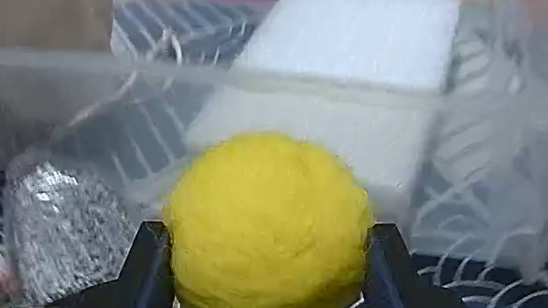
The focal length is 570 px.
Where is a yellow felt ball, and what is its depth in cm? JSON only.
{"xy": [267, 222], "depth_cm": 11.0}
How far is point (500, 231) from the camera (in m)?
0.160
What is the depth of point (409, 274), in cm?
9.7
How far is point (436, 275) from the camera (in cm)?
17.5
